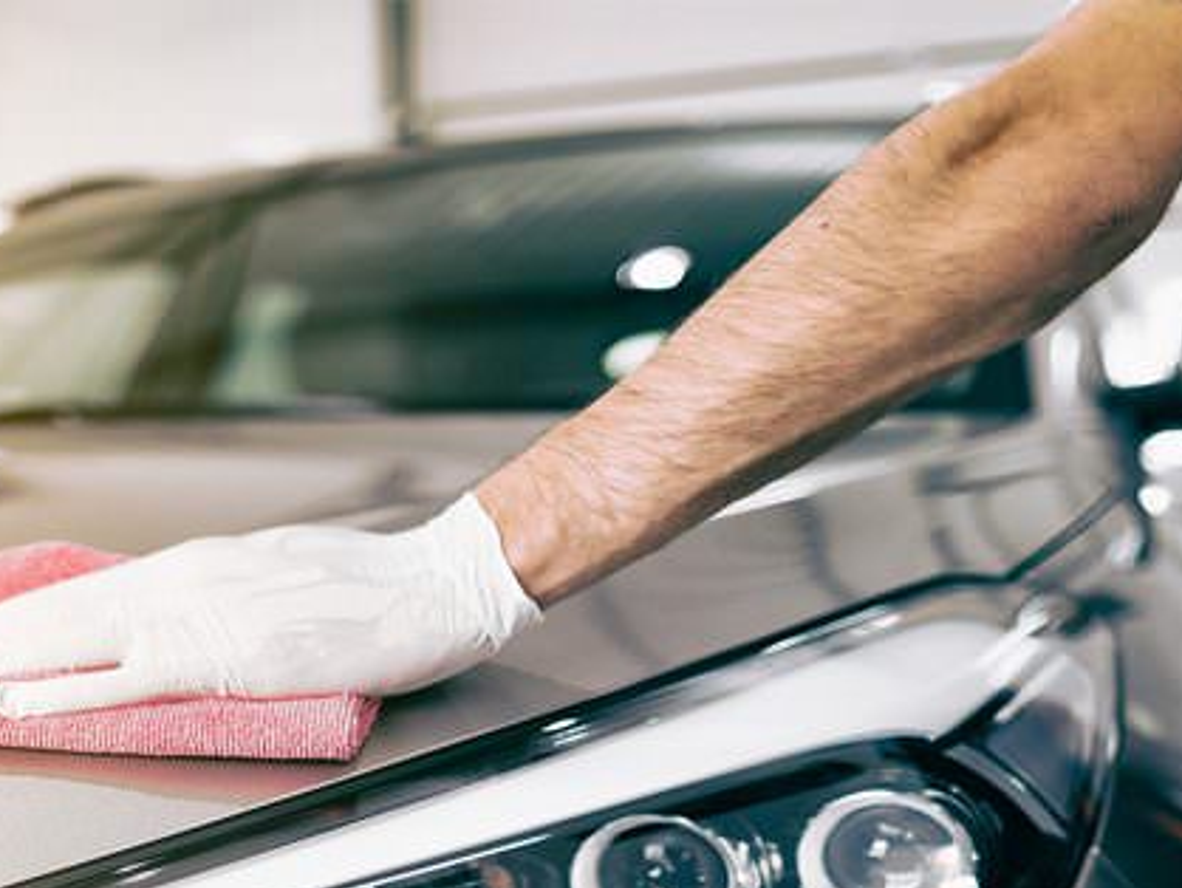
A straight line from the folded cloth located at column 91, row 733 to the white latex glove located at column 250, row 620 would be 8.1 centimetres long.
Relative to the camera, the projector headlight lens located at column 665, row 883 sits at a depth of 78.2 centimetres.
